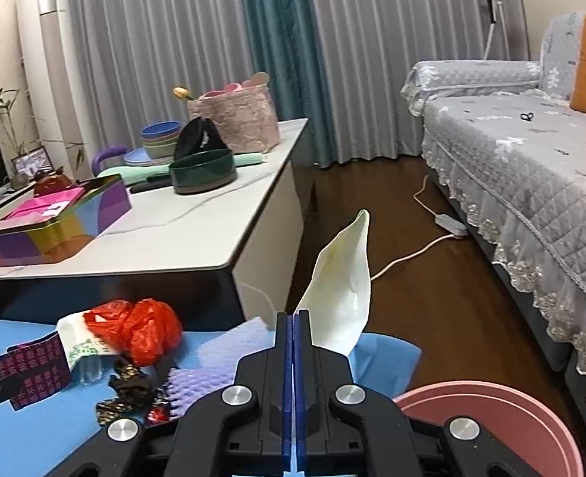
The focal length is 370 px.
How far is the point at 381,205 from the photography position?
156.5cm

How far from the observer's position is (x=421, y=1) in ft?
5.642

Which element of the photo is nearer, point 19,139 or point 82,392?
point 82,392

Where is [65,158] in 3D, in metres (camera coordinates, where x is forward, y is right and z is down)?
(1.828, -1.350, -0.474)

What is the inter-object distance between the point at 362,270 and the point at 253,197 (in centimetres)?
49.2

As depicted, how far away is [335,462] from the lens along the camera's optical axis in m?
0.066

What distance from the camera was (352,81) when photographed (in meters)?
1.998

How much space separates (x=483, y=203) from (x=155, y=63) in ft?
6.816

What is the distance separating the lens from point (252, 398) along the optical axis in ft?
0.256

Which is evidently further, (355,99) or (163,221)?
(355,99)

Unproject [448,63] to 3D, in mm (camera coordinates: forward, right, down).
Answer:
(1456, 728, -815)

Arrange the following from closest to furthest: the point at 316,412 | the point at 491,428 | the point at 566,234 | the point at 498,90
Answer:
the point at 316,412
the point at 491,428
the point at 566,234
the point at 498,90

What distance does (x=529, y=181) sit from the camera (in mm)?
608

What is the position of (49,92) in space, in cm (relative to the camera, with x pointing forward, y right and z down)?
(167.7, -143.2, -85.9)

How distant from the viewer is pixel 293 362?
3.91 inches

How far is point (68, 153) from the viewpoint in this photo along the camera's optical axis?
183.1 cm

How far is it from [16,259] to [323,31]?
194.0 cm

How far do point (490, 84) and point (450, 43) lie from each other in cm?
60.0

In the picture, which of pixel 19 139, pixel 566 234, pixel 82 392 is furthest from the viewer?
pixel 19 139

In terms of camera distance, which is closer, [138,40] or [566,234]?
[566,234]

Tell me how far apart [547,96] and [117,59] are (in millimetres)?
2494

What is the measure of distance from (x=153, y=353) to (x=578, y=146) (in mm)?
878

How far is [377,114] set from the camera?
2.069 m
